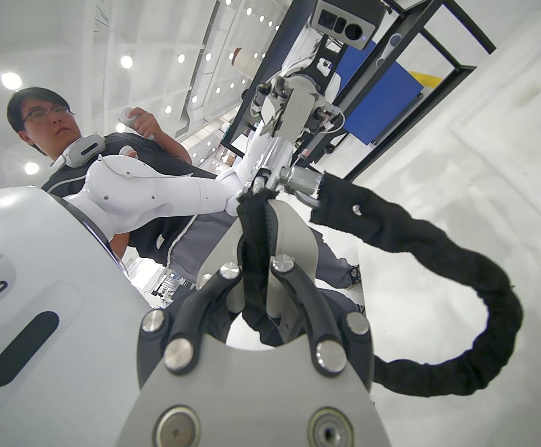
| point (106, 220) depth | 30.9cm |
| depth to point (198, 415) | 4.5cm |
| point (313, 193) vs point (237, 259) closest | Point (237, 259) |
